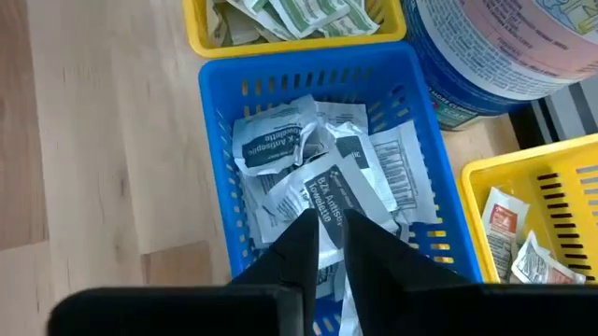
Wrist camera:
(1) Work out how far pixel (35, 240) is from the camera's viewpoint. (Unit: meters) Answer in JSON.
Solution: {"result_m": 0.164}
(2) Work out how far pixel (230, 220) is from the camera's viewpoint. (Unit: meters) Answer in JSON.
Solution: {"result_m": 0.129}
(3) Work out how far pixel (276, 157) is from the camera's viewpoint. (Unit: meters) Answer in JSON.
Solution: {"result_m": 0.155}
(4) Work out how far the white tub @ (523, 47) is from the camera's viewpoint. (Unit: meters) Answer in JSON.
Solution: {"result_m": 0.121}
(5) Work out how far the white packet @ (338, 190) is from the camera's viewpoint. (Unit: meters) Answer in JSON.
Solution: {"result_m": 0.144}
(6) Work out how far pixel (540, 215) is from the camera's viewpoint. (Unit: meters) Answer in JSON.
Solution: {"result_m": 0.216}
